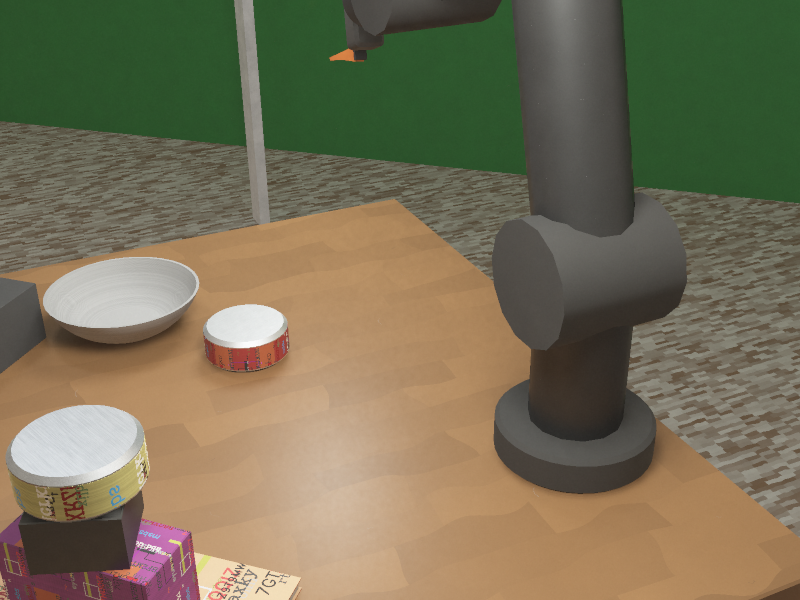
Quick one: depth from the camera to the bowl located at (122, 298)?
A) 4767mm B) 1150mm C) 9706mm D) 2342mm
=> B
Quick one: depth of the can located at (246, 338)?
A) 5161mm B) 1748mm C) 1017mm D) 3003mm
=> C
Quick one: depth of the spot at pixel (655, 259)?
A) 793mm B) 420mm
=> A
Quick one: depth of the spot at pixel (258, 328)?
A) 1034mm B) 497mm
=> A
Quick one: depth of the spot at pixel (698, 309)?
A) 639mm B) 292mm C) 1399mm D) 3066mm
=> D
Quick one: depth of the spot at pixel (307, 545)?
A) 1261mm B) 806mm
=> B
